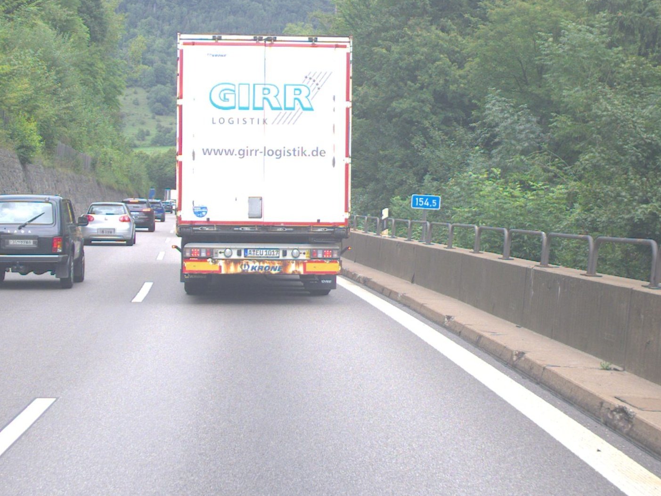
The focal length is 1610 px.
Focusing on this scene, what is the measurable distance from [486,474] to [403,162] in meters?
65.7

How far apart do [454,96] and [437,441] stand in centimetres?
6413

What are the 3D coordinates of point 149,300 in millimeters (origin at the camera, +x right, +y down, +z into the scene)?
(-2734, 784, 24392)

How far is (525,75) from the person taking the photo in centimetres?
5896

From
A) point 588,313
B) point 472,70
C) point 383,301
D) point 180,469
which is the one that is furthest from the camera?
point 472,70

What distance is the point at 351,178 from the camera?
22922 millimetres

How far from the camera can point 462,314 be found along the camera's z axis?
20.2 metres

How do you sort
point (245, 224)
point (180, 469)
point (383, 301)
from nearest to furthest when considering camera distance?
point (180, 469) → point (245, 224) → point (383, 301)

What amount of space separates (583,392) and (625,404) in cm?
123

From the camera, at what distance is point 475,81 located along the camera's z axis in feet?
240

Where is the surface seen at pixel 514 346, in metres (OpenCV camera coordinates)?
(1.81, 0.96, 15.92)

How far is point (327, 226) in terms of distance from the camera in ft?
75.0

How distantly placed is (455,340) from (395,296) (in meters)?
7.82

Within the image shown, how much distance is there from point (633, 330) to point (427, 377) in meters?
1.85

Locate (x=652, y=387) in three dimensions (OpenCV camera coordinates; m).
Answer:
(2.51, 1.08, 12.64)

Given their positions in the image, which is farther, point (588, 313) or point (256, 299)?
point (256, 299)

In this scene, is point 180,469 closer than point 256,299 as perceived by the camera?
Yes

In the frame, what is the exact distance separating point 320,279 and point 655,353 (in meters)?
12.0

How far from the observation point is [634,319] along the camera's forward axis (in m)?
13.9

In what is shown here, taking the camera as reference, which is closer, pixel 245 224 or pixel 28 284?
pixel 245 224

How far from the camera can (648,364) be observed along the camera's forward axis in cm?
1335

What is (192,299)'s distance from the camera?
80.9 feet

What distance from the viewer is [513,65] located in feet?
202
